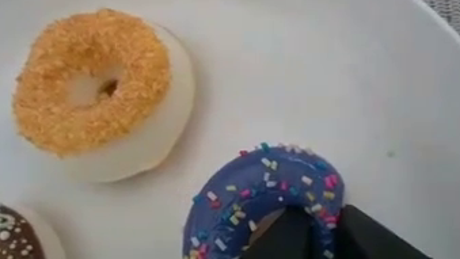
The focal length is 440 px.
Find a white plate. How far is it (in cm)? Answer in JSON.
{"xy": [339, 72], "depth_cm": 13.2}
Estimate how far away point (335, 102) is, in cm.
13.2
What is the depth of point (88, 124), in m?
0.118
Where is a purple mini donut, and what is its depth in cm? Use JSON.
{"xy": [277, 178], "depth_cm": 10.4}
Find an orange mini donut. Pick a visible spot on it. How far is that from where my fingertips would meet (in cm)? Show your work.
Where the fingertips would meet: at (307, 226), depth ≈ 11.0 cm
Orange mini donut: at (105, 83), depth ≈ 12.8 cm
Forward = object depth − fingertip depth = 12.8 − 11.0 = 1.8 cm
Right of the fingertips ≈ -5.7 cm
Down from the fingertips ≈ -3.8 cm
Total distance = √(forward² + right² + down²) = √(1.8² + (-5.7)² + (-3.8)²) = 7.1 cm
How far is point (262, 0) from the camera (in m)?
0.139
